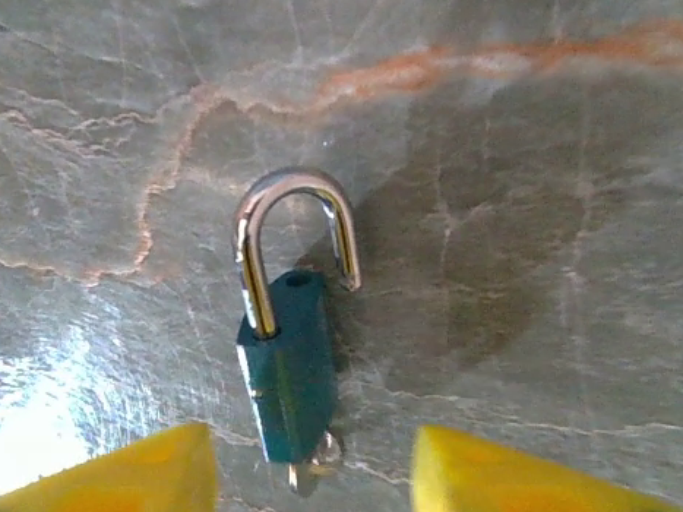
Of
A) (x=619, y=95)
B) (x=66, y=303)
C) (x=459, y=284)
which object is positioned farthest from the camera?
(x=66, y=303)

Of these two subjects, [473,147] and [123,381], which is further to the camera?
[123,381]

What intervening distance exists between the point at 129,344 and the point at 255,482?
0.149 feet

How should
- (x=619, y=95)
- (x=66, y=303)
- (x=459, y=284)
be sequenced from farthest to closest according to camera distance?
(x=66, y=303) → (x=459, y=284) → (x=619, y=95)

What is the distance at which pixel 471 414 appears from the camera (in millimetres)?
111

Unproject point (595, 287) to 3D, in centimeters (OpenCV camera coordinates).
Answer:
(4.0, 0.5, 9.3)

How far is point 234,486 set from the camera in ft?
0.470

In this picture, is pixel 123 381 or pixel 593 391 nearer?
pixel 593 391

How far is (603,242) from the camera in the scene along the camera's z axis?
8.9 cm

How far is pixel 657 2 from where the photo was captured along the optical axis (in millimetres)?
73

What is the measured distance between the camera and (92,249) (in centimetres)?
12.2

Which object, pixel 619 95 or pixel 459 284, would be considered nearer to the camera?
pixel 619 95

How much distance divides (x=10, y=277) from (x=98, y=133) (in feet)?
0.168

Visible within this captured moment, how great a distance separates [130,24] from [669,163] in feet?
0.289

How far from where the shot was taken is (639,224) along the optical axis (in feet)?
0.284

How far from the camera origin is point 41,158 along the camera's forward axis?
115 mm

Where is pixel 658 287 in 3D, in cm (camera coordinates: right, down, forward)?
(4.9, 0.5, 9.0)

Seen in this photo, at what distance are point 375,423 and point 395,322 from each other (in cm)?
2.6

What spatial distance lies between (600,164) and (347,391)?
6.4 cm

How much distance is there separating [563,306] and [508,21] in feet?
0.152

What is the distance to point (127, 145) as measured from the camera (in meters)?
0.107

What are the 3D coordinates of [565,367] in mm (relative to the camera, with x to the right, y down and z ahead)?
(39, 19, 101)

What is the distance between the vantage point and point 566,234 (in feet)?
0.297
